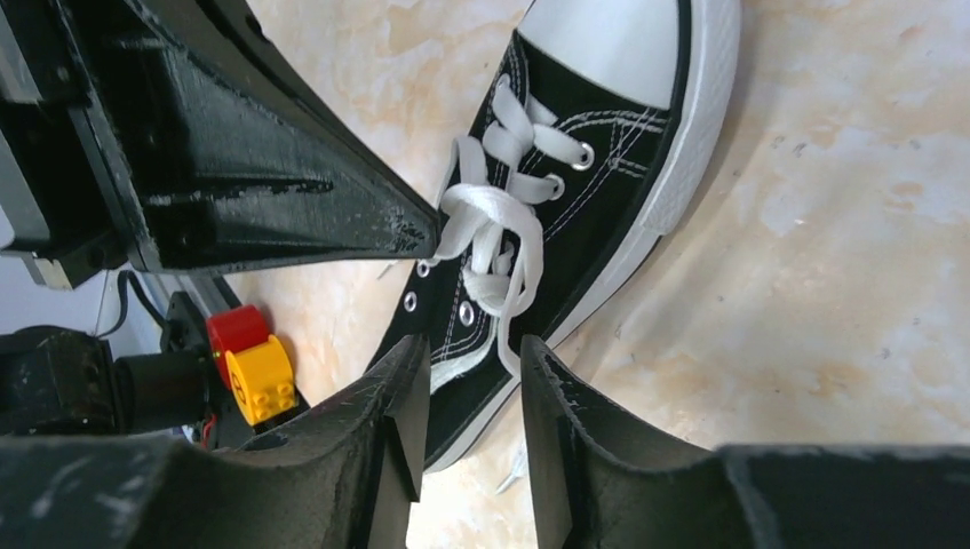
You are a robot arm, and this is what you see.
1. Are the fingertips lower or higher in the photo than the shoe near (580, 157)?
lower
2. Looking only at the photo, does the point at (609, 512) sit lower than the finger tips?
yes
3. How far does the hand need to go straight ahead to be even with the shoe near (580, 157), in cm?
6.1 cm
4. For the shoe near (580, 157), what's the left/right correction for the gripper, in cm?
right: 3.7 cm
